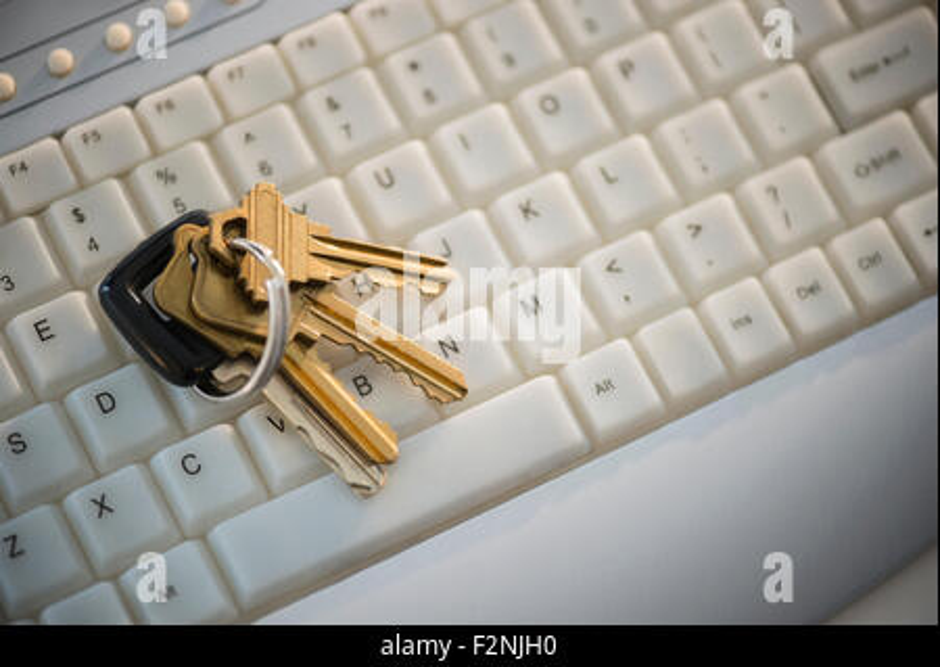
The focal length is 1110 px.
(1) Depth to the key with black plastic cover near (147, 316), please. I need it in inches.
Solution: 8.6
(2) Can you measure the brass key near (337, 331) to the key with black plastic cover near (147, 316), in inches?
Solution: 1.5
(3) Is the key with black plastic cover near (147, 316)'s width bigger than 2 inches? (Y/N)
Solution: N
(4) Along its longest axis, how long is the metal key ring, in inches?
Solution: 1.1
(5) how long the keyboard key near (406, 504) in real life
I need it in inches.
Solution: 3.0
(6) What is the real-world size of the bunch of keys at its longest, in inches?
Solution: 2.8
